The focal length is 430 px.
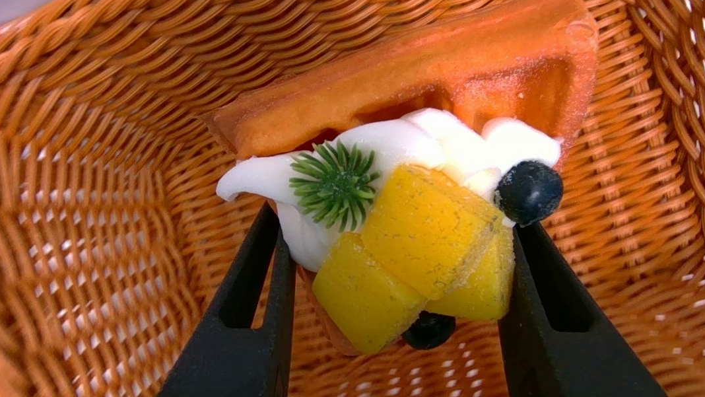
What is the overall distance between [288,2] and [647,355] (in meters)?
0.17

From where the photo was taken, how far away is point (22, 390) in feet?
0.48

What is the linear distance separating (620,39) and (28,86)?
0.23m

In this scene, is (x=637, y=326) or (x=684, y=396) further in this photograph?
(x=637, y=326)

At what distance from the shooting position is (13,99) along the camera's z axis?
0.15 m

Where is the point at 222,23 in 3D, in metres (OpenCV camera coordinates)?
(-0.046, -0.061, 0.152)

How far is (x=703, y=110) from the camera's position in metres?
0.16

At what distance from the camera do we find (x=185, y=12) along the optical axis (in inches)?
5.63

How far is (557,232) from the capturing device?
18.0 centimetres

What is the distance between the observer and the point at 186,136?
0.21 m

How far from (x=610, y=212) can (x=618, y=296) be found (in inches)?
1.36

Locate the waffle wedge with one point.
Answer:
(426, 80)

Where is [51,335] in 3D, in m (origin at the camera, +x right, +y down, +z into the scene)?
(-0.114, 0.052, 0.159)

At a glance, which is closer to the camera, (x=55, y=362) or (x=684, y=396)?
(x=684, y=396)

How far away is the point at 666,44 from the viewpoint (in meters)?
0.17

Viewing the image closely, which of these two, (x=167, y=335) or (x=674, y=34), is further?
(x=167, y=335)

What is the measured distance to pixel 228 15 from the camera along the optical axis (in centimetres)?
15.1
